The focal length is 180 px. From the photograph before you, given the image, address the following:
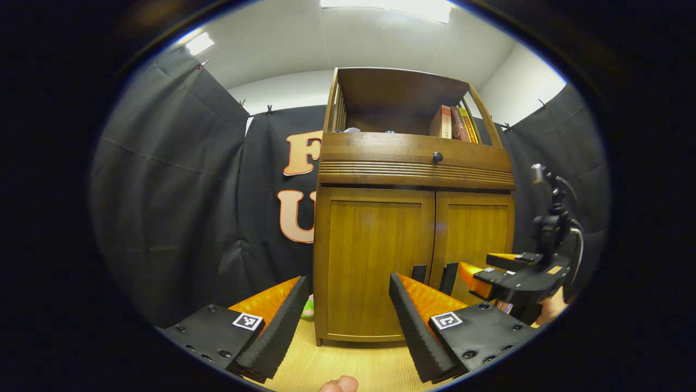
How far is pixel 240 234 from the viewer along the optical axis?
87.5 centimetres

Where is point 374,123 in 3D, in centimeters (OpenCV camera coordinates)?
(14.9, -47.2, 86.2)

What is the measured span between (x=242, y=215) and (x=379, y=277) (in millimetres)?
882

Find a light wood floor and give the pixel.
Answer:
(348, 368)

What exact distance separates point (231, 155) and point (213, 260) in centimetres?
70.0

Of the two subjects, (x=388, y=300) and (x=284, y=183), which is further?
(x=284, y=183)

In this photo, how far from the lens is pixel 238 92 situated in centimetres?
172.3

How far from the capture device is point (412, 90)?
64.0cm

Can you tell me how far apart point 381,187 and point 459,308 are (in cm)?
35.4

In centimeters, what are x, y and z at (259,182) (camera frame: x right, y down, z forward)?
(-54.7, -11.9, 98.7)

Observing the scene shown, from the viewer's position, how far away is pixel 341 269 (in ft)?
1.280

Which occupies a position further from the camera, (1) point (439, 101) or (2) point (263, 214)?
(2) point (263, 214)

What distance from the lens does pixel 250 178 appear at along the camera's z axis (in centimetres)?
96.3

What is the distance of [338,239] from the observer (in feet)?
1.312

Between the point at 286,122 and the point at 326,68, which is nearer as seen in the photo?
the point at 286,122

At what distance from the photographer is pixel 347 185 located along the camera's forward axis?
415mm

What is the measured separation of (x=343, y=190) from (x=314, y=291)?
299 mm

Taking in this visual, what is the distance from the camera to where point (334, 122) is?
579mm
